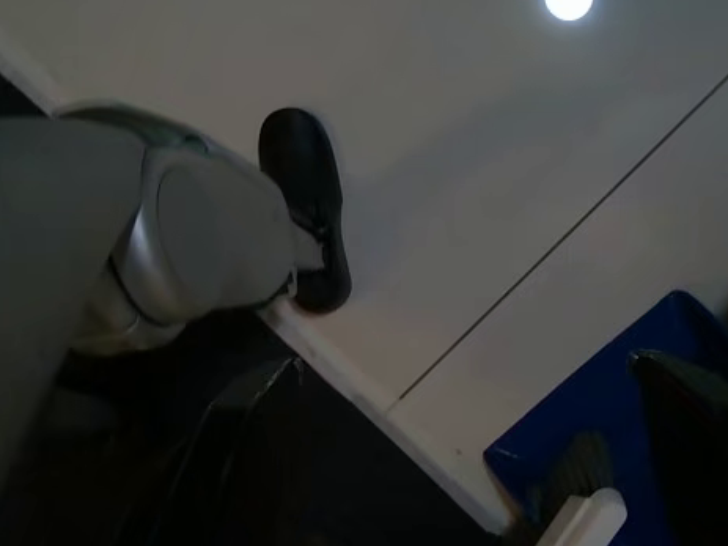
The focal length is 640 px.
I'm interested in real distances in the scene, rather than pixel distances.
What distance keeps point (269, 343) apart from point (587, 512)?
337 mm

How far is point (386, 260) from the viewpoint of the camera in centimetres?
62.1

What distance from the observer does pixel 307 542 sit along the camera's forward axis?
63.8cm

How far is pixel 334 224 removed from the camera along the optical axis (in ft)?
1.96

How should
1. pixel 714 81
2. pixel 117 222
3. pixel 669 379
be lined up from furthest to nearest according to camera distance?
pixel 714 81, pixel 117 222, pixel 669 379

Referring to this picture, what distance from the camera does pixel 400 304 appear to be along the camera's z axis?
0.63 meters

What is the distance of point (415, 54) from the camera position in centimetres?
57.6

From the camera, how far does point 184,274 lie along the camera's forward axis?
258 mm

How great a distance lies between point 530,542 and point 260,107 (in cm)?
48.7

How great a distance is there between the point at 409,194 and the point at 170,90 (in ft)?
0.80

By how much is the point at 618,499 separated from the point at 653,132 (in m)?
0.33

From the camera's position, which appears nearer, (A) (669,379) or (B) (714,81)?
(A) (669,379)

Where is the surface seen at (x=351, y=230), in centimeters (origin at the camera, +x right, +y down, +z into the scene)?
(-1.1, -4.2, 62.0)

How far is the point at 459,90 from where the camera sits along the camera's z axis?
57.8 centimetres

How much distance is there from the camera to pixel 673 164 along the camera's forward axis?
0.56 meters

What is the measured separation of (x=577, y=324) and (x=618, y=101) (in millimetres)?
213

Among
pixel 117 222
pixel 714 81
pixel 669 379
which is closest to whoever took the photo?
pixel 669 379

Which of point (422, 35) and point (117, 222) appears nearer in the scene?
point (117, 222)

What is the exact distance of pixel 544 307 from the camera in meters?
0.61

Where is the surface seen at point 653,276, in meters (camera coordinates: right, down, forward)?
(0.275, 0.003, 0.583)

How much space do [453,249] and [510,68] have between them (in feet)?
0.57

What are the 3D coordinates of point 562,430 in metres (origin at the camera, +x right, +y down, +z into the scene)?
(0.198, 0.156, 0.621)

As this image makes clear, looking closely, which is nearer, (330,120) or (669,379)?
(669,379)
